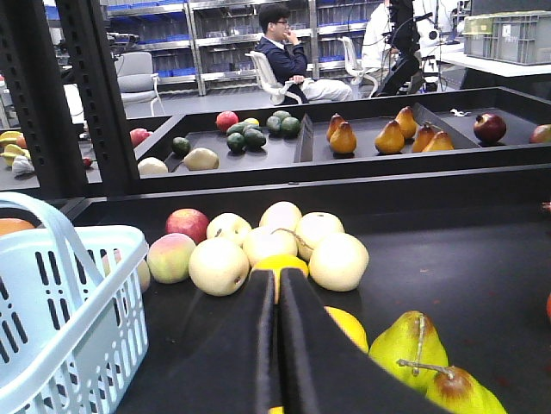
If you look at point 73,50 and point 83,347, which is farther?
point 73,50

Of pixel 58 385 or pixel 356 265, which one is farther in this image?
pixel 356 265

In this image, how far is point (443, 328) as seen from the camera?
512mm

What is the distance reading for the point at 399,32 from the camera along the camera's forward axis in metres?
2.223

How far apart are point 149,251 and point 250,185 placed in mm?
320

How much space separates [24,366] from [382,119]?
129.6 centimetres

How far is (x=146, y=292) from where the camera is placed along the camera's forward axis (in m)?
0.644

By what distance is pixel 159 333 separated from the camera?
55.5 cm

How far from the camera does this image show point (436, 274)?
616 mm

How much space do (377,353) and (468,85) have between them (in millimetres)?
2612

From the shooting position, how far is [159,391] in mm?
64

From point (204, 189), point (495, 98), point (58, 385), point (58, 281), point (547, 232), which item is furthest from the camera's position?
point (495, 98)

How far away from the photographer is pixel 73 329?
0.334 metres

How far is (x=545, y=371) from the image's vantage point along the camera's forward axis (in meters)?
0.438

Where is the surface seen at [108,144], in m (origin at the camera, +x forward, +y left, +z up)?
(0.828, 0.314, 0.095)

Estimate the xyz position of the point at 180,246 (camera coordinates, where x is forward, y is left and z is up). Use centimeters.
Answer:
(65.3, 14.0, -8.0)

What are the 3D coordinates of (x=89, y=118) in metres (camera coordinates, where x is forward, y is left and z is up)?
(0.812, 0.343, 0.142)

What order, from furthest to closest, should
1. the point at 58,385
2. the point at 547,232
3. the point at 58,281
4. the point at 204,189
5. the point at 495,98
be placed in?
the point at 495,98
the point at 204,189
the point at 547,232
the point at 58,281
the point at 58,385

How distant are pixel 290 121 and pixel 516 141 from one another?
650mm

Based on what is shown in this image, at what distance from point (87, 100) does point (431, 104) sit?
3.833ft

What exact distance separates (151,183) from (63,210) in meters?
0.183

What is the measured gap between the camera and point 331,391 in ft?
0.210

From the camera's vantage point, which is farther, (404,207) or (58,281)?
(404,207)
